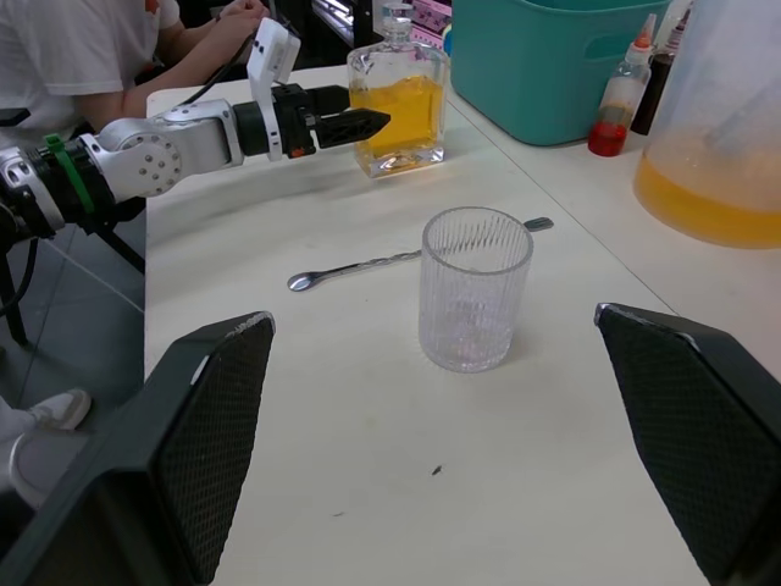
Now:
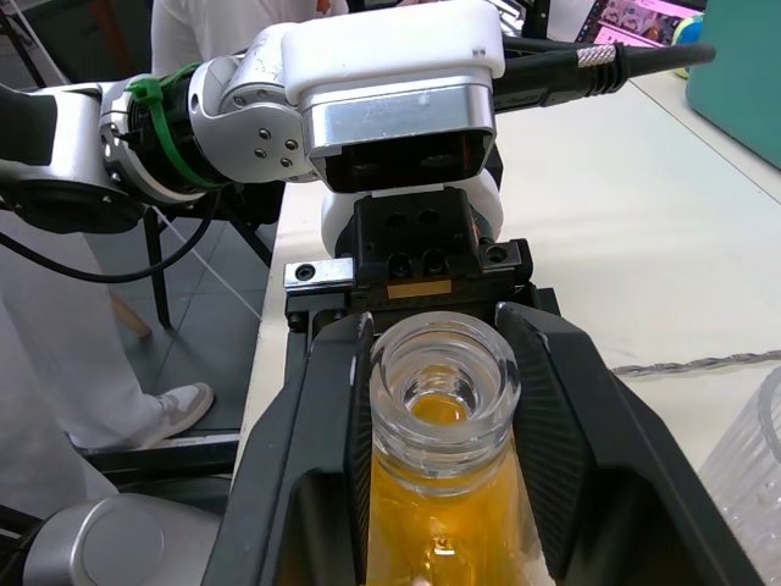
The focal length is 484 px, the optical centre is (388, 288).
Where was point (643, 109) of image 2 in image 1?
hidden
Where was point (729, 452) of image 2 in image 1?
[421, 270]
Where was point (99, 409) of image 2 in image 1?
out of view
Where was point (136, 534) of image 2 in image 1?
[57, 451]
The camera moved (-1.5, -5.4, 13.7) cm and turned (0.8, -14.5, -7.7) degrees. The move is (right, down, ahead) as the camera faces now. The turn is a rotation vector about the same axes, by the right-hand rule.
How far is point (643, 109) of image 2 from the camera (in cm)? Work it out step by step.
Match in image 1: hidden, so can't triangulate
Depth ≈ 50.8 cm
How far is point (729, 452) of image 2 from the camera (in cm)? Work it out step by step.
Match in image 1: (421, 270)
Lens distortion: small
Corrected for the turn = (421, 270) rotated by (-0.8, 14.5, 7.7) degrees = (550, 289)
Shift in x = 550 − 729 = -179 px
Pixels from centre = 550 − 388 = 162 px
Depth = (focal length × move right − pixels from centre × move ahead) / shift = (484 × (-1.5) − 162 × 13.7) / (-179) = (-726 − 2219.4) / (-179) = -2945.4 / (-179) = 16.5 cm
